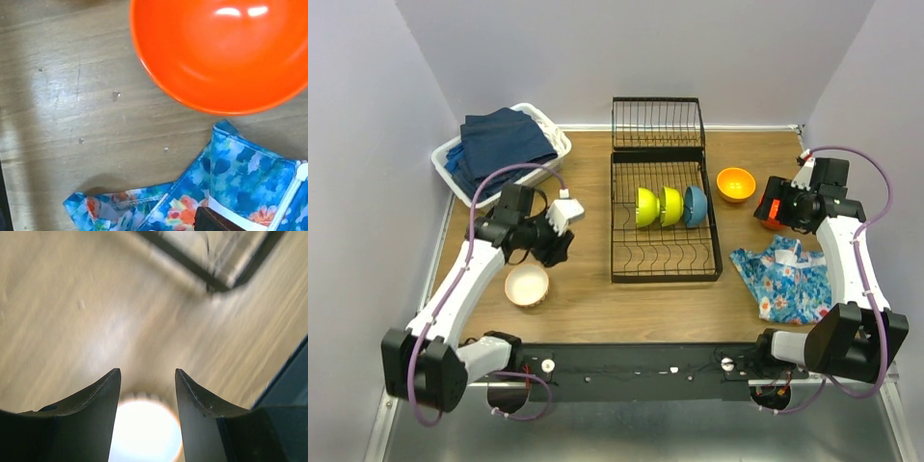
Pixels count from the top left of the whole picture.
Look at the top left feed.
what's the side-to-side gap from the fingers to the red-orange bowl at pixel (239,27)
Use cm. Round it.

About 9 cm right, I think.

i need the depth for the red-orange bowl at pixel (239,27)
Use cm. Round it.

Estimated at 23 cm.

